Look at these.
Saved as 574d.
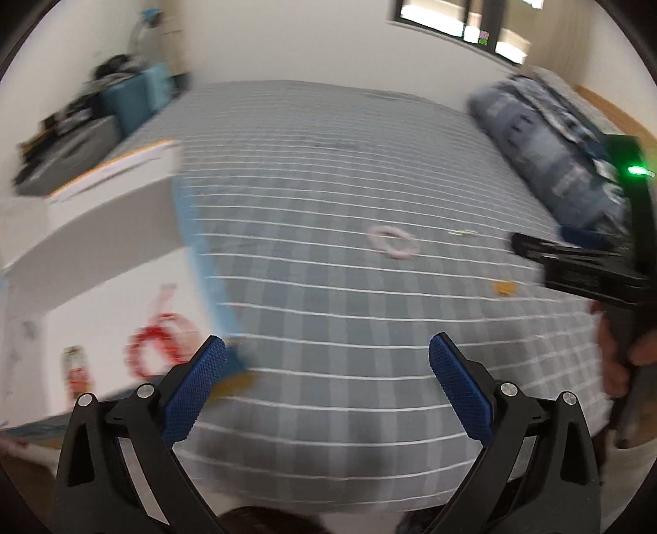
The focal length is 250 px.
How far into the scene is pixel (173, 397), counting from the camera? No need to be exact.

0.06 m

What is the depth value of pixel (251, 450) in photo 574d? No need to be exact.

0.18 m

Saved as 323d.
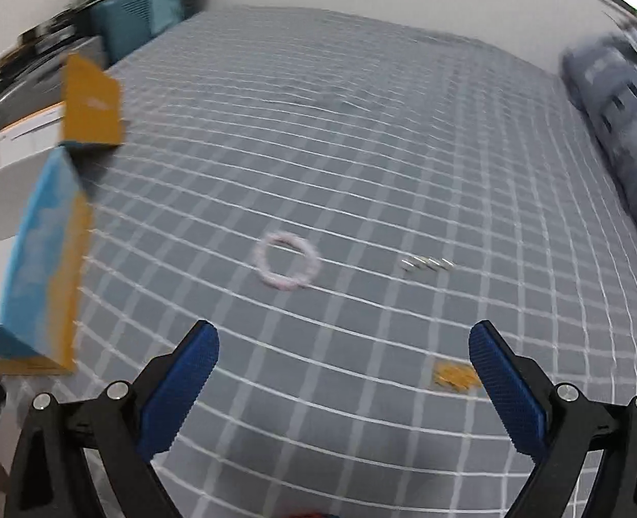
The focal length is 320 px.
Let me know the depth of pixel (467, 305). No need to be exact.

0.30 m

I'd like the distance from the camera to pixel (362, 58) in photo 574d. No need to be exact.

0.83 m

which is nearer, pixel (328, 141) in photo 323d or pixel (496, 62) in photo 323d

Pixel (328, 141) in photo 323d

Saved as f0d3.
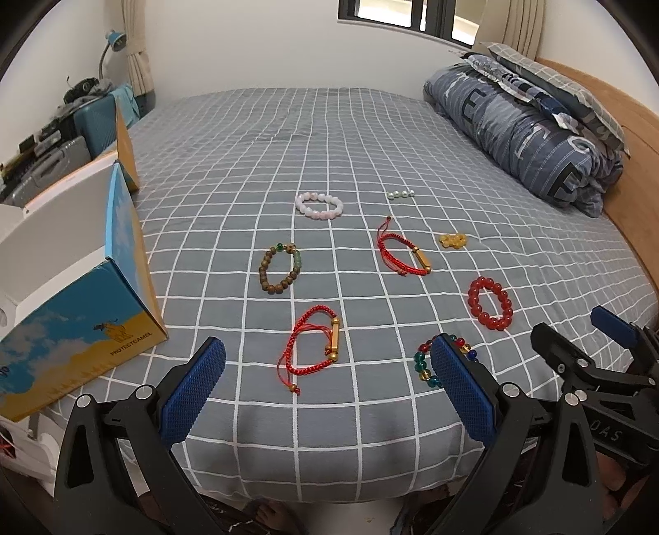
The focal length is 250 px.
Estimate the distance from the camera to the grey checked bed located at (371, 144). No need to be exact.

0.64 m

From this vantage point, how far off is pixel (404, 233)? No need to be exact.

0.34 m

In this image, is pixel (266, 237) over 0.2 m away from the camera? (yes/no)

Yes

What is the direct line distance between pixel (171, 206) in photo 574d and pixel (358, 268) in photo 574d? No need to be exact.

0.26 m

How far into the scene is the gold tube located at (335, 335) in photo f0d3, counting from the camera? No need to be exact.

0.22 m

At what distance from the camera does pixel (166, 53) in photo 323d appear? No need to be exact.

0.75 m

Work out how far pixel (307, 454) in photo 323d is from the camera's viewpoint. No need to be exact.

0.22 m

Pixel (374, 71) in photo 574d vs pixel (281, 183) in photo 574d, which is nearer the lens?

Pixel (281, 183) in photo 574d

